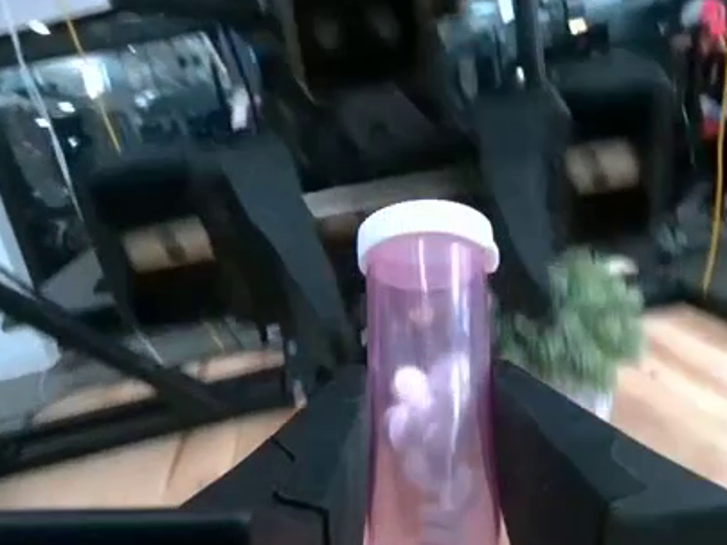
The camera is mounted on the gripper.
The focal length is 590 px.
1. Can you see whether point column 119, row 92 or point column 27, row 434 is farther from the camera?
Point column 119, row 92
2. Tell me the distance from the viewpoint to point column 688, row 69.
221.1 cm
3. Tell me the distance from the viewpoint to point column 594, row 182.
19.7 cm
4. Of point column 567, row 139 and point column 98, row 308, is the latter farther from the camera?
Yes
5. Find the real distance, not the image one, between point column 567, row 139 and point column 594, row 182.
1.7 cm
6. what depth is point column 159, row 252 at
20.9 cm
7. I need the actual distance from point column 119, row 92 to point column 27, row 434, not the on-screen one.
300.5 cm
